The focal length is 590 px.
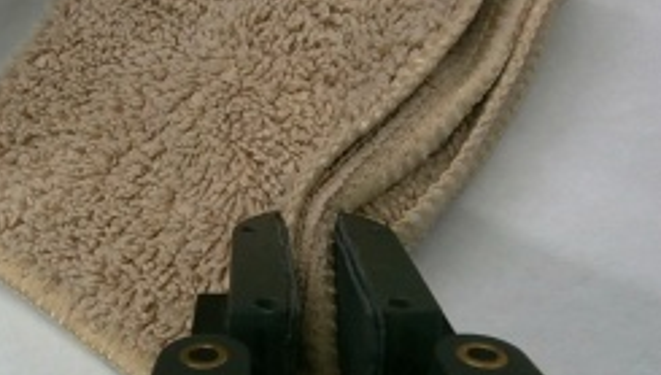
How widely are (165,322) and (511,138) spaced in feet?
0.258

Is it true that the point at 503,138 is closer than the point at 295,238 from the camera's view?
No

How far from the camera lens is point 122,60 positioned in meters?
0.150

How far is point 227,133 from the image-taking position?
122mm

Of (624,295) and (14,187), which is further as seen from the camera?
(14,187)

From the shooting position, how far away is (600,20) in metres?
0.134

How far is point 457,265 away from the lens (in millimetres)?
118

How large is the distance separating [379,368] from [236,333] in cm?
1.8

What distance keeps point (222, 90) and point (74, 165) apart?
0.040 m

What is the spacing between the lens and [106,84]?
14.7 cm

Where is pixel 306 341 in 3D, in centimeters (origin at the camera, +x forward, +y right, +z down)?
(9.1, -0.4, 2.4)

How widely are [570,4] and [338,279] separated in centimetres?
8.8

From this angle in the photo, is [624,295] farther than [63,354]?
No

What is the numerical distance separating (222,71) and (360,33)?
34 millimetres

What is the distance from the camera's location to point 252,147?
0.385 feet

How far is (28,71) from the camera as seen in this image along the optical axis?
0.513 ft

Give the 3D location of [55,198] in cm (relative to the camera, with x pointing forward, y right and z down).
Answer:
(12.8, -6.3, 0.2)

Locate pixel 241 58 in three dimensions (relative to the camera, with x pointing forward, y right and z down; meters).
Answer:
(0.134, -0.021, -0.029)

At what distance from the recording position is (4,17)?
7.68 inches

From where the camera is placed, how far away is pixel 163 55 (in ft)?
0.478

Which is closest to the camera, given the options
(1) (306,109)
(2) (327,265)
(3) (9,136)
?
(2) (327,265)

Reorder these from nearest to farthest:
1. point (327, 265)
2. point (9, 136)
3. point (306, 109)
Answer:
point (327, 265)
point (306, 109)
point (9, 136)
